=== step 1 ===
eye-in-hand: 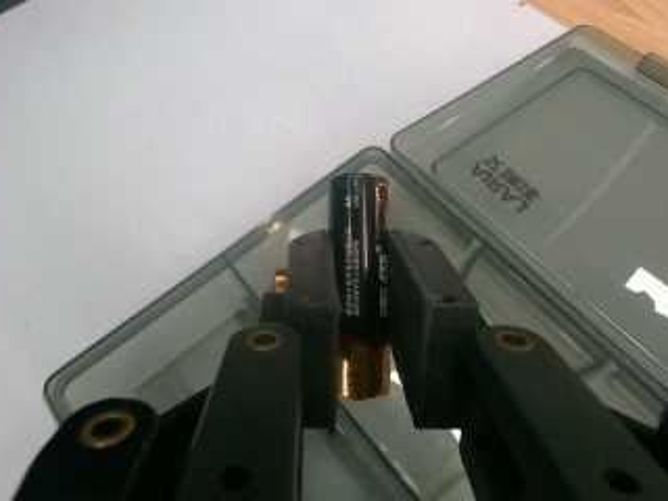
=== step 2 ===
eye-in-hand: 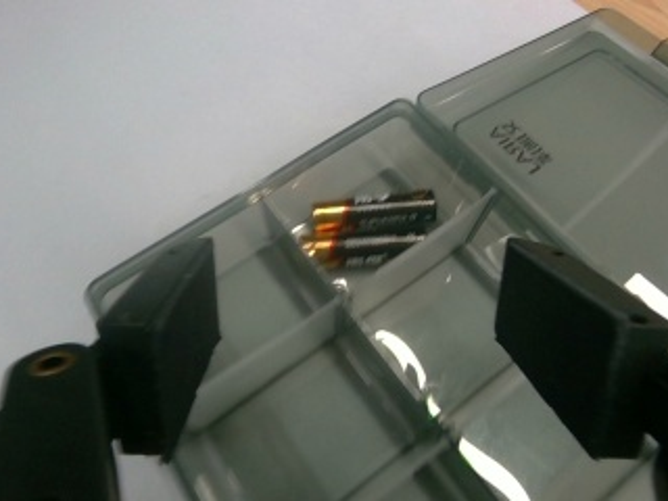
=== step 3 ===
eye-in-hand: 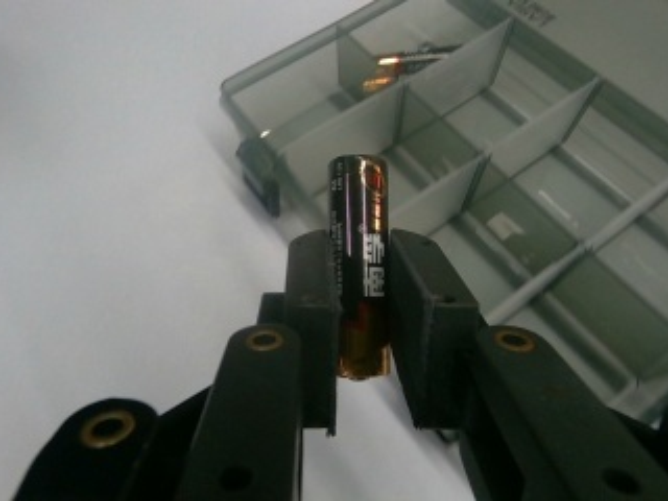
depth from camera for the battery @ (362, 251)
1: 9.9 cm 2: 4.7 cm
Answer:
1: 9.9 cm
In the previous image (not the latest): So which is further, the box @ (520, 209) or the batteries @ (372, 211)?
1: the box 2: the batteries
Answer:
2: the batteries
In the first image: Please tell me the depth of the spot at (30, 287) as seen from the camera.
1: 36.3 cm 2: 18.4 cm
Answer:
2: 18.4 cm
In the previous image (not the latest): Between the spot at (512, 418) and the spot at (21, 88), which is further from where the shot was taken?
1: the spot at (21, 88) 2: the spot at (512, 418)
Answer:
1: the spot at (21, 88)
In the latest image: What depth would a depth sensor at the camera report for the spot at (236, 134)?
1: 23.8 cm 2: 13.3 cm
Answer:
1: 23.8 cm
